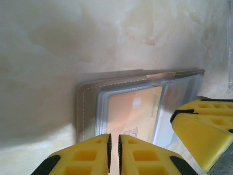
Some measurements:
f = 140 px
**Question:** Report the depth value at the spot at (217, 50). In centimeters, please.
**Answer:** ~18.3 cm

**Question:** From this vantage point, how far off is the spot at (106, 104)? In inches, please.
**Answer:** ~4.1 in

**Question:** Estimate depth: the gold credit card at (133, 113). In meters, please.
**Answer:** ~0.123 m

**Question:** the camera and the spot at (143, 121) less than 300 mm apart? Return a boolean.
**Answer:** True

